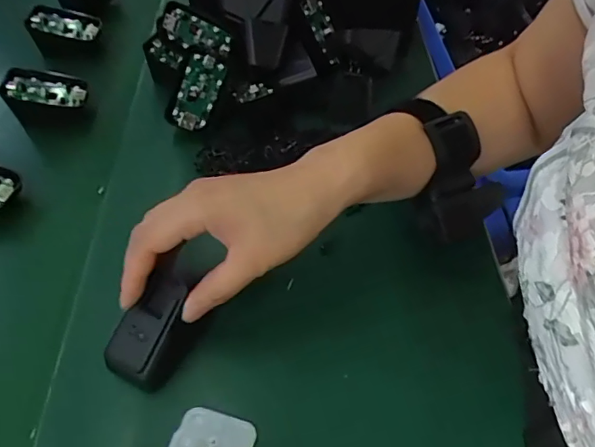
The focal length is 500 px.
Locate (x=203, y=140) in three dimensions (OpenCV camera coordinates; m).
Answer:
(-0.081, -0.072, 0.434)

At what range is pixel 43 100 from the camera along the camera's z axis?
1.449ft

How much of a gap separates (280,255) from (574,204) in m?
0.15

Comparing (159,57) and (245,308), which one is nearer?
(245,308)

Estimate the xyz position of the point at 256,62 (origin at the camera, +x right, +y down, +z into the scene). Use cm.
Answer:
(-3.6, -14.2, 44.1)

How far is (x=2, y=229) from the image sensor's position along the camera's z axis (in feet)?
1.34

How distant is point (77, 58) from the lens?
1.720 feet

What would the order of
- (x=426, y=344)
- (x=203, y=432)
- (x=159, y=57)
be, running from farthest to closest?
(x=159, y=57) → (x=426, y=344) → (x=203, y=432)

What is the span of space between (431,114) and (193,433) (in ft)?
0.81

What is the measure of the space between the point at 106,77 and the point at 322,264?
355mm

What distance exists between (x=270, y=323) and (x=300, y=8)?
0.945ft

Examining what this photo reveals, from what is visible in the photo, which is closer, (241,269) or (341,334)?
(241,269)

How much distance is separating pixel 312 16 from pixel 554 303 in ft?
1.18

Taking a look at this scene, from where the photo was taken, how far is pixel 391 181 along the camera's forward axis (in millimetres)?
313

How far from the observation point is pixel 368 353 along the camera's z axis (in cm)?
33.1

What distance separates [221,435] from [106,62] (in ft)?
1.36

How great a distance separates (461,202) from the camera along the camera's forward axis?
1.113 ft

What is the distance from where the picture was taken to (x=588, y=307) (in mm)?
177

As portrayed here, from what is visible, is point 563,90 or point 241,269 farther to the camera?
point 563,90

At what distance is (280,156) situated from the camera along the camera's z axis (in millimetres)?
430

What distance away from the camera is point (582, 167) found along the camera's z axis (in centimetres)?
18.6

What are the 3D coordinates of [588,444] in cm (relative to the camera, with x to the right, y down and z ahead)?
(11.4, 8.6, 19.6)

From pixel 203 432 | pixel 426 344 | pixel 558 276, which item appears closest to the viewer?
pixel 558 276
